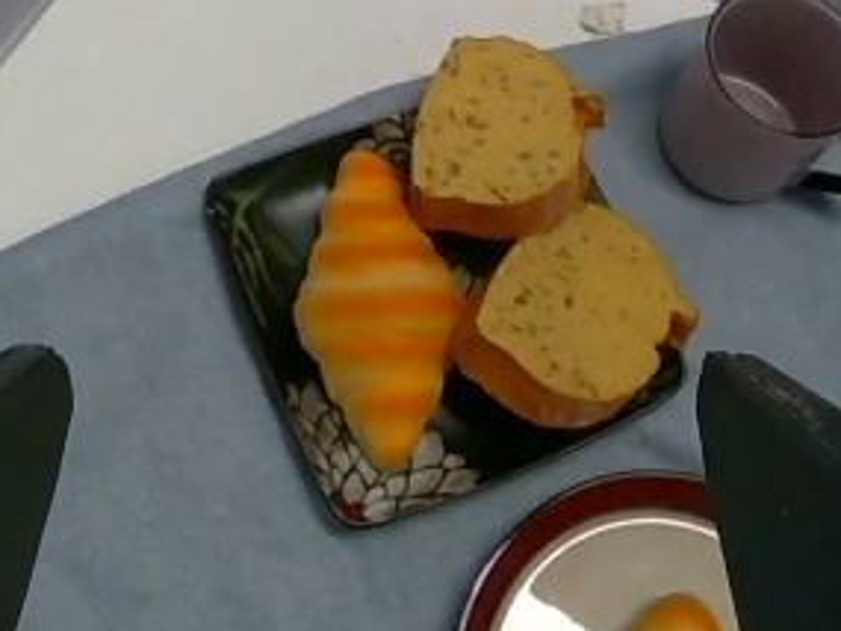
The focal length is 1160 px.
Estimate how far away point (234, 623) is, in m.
0.512
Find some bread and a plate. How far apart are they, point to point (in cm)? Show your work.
Bread: at (497, 145), depth ≈ 56.1 cm
Plate: at (624, 541), depth ≈ 55.0 cm
Difference in the image plane ≈ 19.8 cm
Depth difference = 56.1 - 55.0 = 1.1 cm
Straight-line distance = √(difference in the image plane² + depth difference²) = √(19.8² + 1.1²) = 19.8 cm
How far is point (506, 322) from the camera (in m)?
0.525
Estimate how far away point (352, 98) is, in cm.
63.1
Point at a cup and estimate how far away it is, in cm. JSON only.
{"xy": [780, 78], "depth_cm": 61.5}
